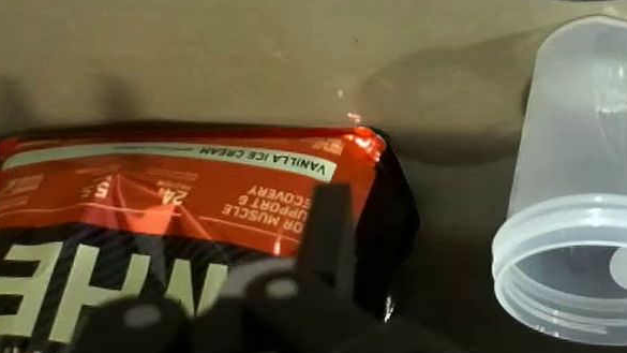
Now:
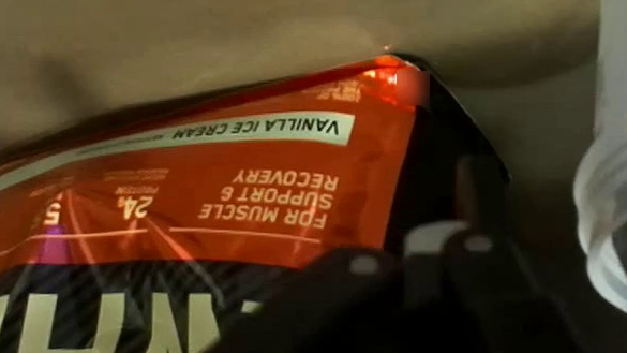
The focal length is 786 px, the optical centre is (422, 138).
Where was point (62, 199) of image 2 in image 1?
[111, 180]
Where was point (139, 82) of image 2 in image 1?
[175, 105]
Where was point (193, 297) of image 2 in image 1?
[212, 266]
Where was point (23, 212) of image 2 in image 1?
[71, 184]
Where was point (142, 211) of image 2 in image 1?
[178, 201]
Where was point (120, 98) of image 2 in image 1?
[154, 112]
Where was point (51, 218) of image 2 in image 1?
[101, 192]
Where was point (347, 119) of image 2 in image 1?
[331, 166]
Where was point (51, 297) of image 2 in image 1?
[95, 249]
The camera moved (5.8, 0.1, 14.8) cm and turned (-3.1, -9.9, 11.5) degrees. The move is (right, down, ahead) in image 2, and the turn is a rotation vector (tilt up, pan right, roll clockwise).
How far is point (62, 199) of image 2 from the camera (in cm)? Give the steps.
Match in image 1: (111, 180)
Lens distortion: small
With the camera's turn undone = (111, 180) rotated by (3.1, 9.9, -11.5) degrees = (269, 181)
Shift in x = 269 - 62 = 207 px
Pixels from centre = 269 - 422 = -153 px
Depth = (focal length · move right - pixels from centre · move ahead) / shift = (786 · 5.8 - (-153) · 14.8) / 207 = (4558.8 - (-2264.4)) / 207 = 6823.2 / 207 = 33.0 cm
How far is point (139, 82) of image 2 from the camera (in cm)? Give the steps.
Match in image 1: (175, 105)
Lens distortion: small
With the camera's turn undone = (175, 105) rotated by (3.1, 9.9, -11.5) degrees = (311, 99)
Shift in x = 311 - 139 = 172 px
Pixels from centre = 311 - 422 = -111 px
Depth = (focal length · move right - pixels from centre · move ahead) / shift = (786 · 5.8 - (-111) · 14.8) / 172 = (4558.8 - (-1642.8)) / 172 = 6201.6 / 172 = 36.1 cm
